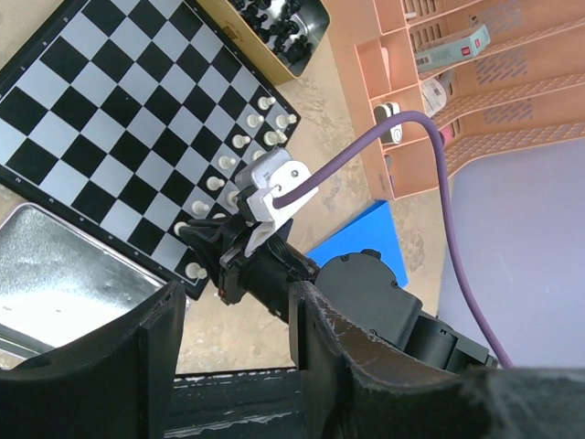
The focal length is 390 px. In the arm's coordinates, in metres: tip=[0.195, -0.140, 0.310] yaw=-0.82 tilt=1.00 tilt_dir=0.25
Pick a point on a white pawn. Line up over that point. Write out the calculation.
White pawn: pixel (215, 183)
Spot straight below the gripper: (74, 248)
Offset right in the image ≈ 0.143 m
Offset up in the image ≈ 0.071 m
Image right, in the arm's axes = (cos(yaw), sin(yaw)) = (cos(-0.82), sin(-0.82)) = (0.682, -0.731)
Image up, in the arm's axes = (-sin(yaw), cos(yaw)) = (0.731, 0.682)
Move = offset right · image right + offset up · image up = 0.143 · (0.682, -0.731) + 0.071 · (0.731, 0.682) = (0.149, -0.056) m
Goal = tip + move = (0.195, -0.140) + (0.149, -0.056) = (0.344, -0.196) m
Distance to move = √(0.149² + (-0.056)²) = 0.159 m
Lined up already (within 0.02 m)? 0.159 ≥ 0.02, so no
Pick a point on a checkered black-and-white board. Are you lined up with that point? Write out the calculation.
Checkered black-and-white board: pixel (101, 125)
Spot straight below the gripper: (74, 248)
Offset right in the image ≈ 0.021 m
Offset up in the image ≈ 0.120 m
Image right, in the arm's axes = (cos(yaw), sin(yaw)) = (cos(-0.82), sin(-0.82)) = (0.682, -0.731)
Image up, in the arm's axes = (-sin(yaw), cos(yaw)) = (0.731, 0.682)
Move = offset right · image right + offset up · image up = 0.021 · (0.682, -0.731) + 0.120 · (0.731, 0.682) = (0.102, 0.066) m
Goal = tip + move = (0.195, -0.140) + (0.102, 0.066) = (0.297, -0.074) m
Distance to move = √(0.102² + 0.066²) = 0.121 m
Lined up (within 0.02 m)? 0.121 ≥ 0.02, so no
